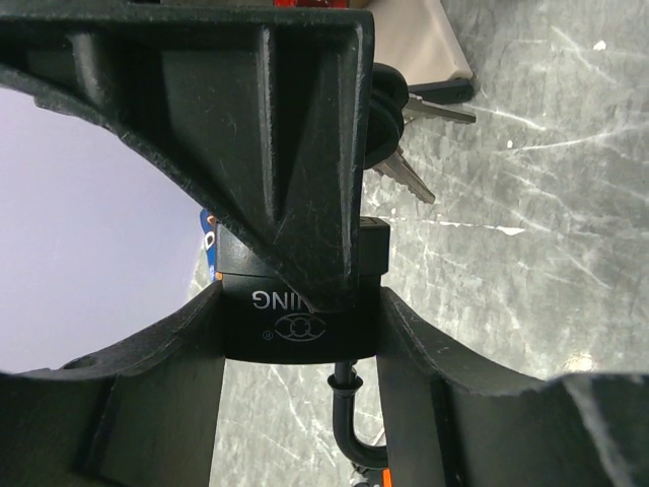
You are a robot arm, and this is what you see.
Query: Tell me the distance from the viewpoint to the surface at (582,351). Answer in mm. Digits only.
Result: 308
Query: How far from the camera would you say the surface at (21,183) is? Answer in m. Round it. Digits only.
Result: 0.59
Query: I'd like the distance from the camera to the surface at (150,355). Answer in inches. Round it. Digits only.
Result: 3
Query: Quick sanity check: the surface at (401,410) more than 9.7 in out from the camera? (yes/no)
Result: no
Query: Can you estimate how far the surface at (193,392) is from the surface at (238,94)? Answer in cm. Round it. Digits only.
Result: 7
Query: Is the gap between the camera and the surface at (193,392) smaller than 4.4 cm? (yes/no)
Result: no
